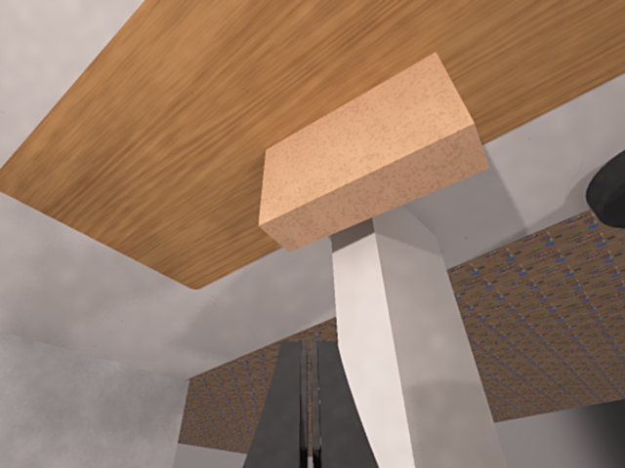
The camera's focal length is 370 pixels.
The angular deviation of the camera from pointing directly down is 50°.
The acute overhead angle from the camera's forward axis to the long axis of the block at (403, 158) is 58°.
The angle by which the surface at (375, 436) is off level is 90°.
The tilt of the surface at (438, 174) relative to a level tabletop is 0°.
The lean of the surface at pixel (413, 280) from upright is 0°.
